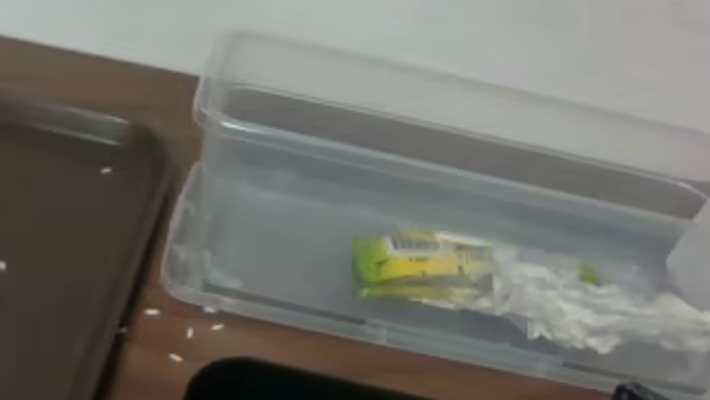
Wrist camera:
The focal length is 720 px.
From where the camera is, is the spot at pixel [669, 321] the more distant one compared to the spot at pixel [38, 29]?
No
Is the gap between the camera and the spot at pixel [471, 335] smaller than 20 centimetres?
No
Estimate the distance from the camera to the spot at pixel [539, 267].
40.2 centimetres
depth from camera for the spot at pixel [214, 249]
39.1 centimetres
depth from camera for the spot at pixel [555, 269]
40.5 centimetres
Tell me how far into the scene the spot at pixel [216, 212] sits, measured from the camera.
42.0 centimetres
